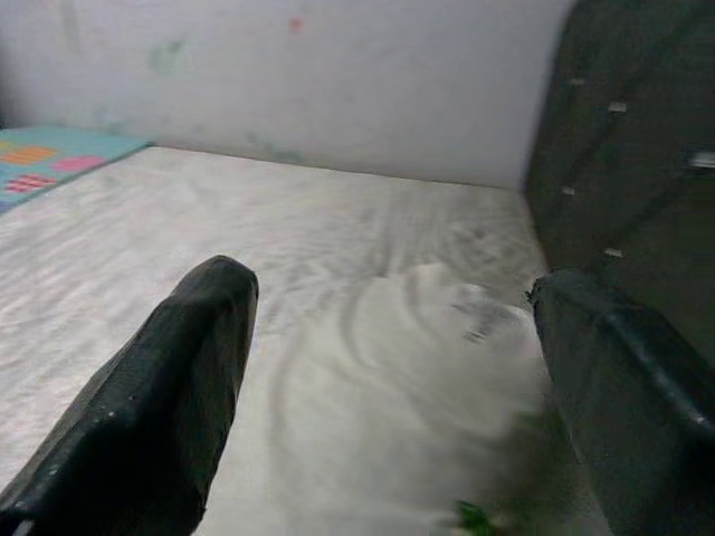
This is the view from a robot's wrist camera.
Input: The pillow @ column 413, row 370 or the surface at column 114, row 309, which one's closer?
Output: The pillow @ column 413, row 370
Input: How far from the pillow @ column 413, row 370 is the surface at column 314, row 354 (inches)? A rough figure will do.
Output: Roughly 4 inches
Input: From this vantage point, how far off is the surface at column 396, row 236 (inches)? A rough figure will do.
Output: Roughly 41 inches
